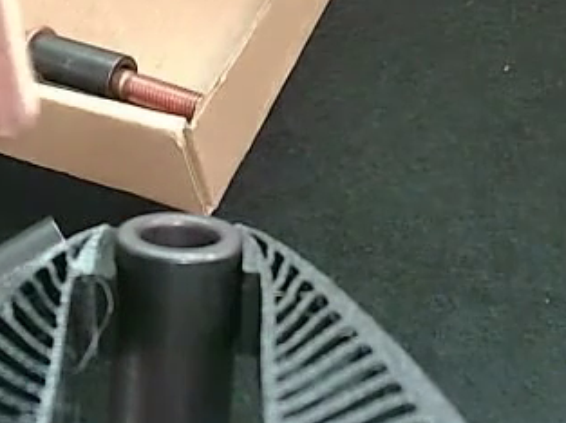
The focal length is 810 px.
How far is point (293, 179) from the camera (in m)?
0.251
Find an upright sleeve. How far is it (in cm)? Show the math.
Location: (172, 328)
Edges: (114, 345), (233, 349)
Size in pixels = √((233 - 114)² + (349 - 345)²) = 119 px
Physical size ≈ 1.8 cm
Distance = focal length × physical size / size in pixels = 810 × 1.8 / 119 = 12.3 cm
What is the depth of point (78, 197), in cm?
25.9
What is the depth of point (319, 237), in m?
0.236
